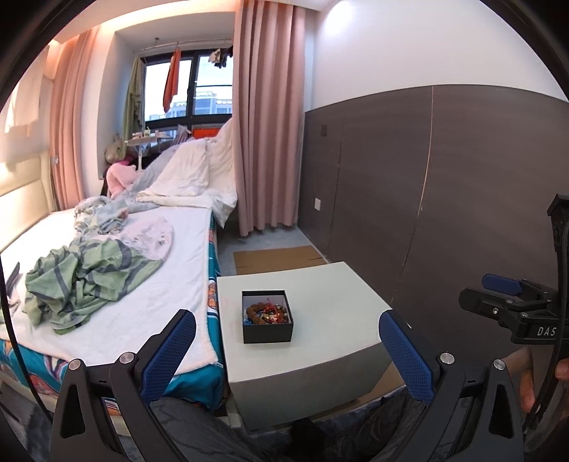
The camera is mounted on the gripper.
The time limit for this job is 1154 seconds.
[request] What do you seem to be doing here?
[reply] I seem to be approaching something in the bedroom with my gripper open, though the exact task isn't clear.
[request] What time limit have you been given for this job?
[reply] My time limit for this job is 1154 seconds.
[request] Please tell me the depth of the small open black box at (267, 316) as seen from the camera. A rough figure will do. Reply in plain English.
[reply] The small open black box at (267, 316) sits about 49 cm away.
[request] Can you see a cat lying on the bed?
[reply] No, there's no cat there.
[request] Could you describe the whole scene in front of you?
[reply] I'm looking into a bedroom with an unmade bed on the left, pink curtains and a window at the back, and dark panels along the right wall. In the middle is a low pale table holding a container of small mixed items. Black gripper fingers with blue pads frame the view, and part of a person's hand shows at the right edge.
